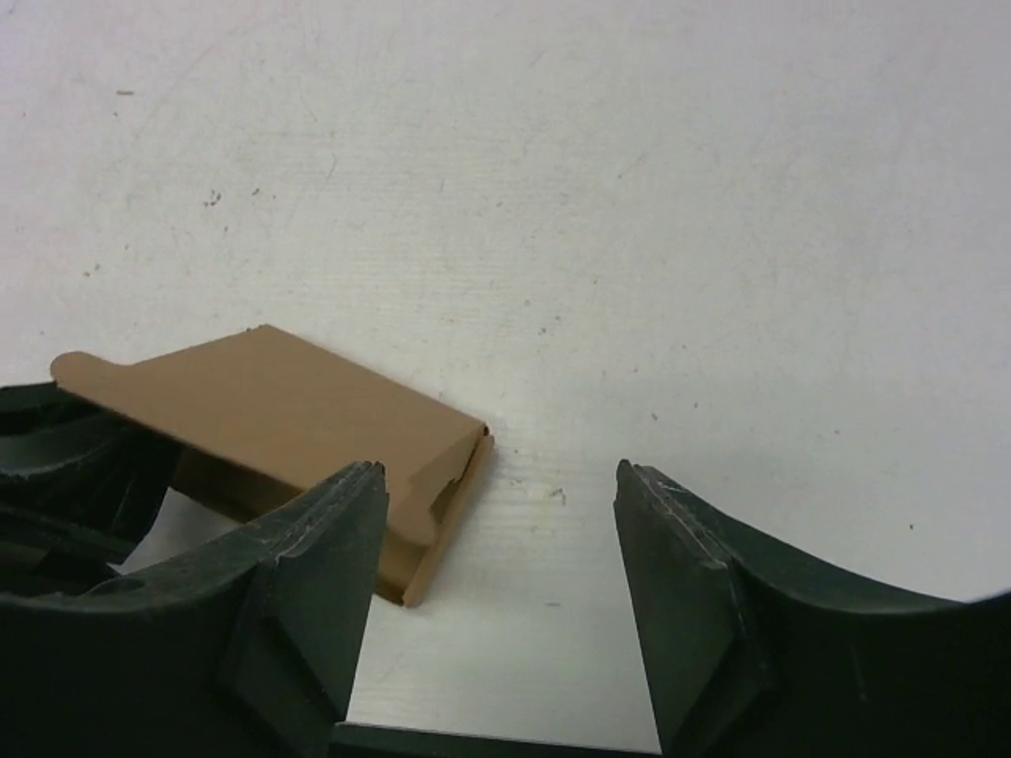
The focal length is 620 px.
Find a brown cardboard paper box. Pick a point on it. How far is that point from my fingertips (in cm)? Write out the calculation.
Where the fingertips would meet: at (490, 455), depth ≈ 14.9 cm
Brown cardboard paper box: at (272, 411), depth ≈ 24.3 cm
Forward = object depth − fingertip depth = 24.3 − 14.9 = 9.4 cm
Right of the fingertips ≈ -8.7 cm
Down from the fingertips ≈ -0.5 cm
Distance = √(forward² + right² + down²) = √(9.4² + (-8.7)² + (-0.5)²) = 12.8 cm
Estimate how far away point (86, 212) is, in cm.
36.6
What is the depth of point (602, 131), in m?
0.363
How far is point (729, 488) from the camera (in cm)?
29.0
